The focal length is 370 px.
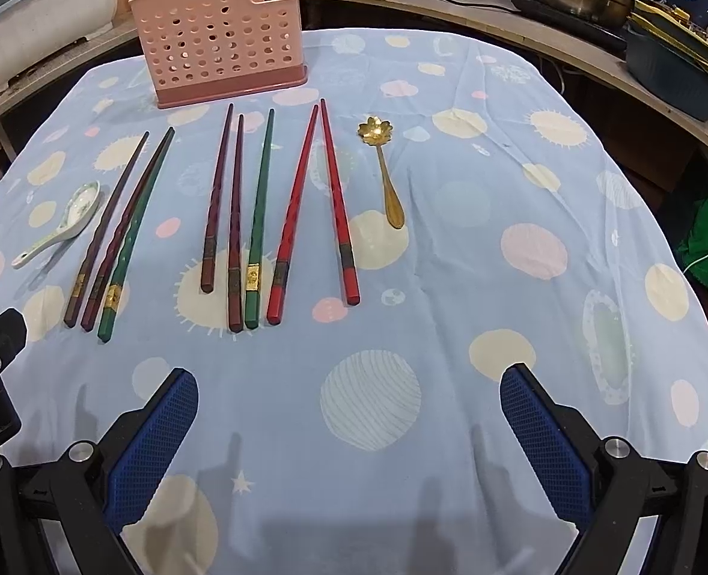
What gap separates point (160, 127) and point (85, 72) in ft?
1.344

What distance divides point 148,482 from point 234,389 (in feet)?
0.335

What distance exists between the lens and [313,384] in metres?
0.177

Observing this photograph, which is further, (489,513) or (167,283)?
(167,283)

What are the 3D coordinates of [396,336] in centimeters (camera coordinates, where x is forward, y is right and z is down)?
(19.2, 2.2, 2.6)

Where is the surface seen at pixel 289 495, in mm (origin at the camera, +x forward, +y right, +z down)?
(144, -28, 91)

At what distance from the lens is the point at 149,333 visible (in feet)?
0.633

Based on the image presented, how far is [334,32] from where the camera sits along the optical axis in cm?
44.0

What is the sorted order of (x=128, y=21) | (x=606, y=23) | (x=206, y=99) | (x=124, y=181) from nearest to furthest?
1. (x=124, y=181)
2. (x=206, y=99)
3. (x=606, y=23)
4. (x=128, y=21)

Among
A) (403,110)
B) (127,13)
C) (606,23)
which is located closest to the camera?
(403,110)

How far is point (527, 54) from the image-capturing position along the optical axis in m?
0.540

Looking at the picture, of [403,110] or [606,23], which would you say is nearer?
[403,110]

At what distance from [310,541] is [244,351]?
10.2 cm

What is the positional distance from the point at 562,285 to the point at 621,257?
0.218 feet

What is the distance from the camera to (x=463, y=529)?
0.132 meters

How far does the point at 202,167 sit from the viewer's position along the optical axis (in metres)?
0.286

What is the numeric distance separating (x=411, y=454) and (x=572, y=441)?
0.094m

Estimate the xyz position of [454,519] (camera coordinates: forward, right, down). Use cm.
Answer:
(13.5, 4.3, 10.1)

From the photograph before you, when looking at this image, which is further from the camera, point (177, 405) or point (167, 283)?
point (167, 283)

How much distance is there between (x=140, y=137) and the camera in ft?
1.076

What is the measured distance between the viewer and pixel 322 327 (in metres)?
0.198

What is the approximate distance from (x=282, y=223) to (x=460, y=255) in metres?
0.117

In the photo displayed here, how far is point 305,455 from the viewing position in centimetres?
15.5
